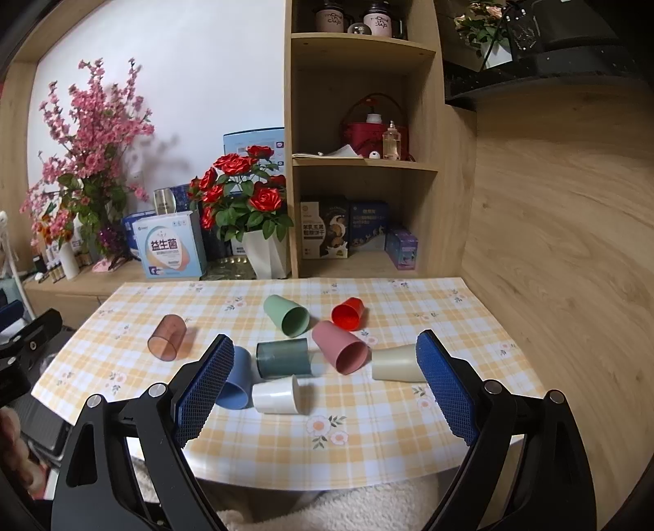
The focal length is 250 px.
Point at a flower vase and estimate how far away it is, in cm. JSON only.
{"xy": [266, 255], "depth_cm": 74.4}
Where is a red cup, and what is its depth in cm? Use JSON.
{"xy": [346, 316], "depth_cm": 57.1}
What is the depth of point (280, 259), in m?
0.768
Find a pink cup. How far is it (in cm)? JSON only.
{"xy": [337, 340], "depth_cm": 43.1}
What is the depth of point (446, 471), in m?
0.243
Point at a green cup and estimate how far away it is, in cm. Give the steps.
Position in the image: (287, 323)
Opposite edges: (265, 301), (306, 328)
Size in the image = sqrt((306 - 265)^2 + (328 - 301)^2) = 49 px
Physical size: about 11.4 cm
Distance = focal length * physical size / size in the image = 250 * 11.4 / 49 = 58.2 cm
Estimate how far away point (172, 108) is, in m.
0.807
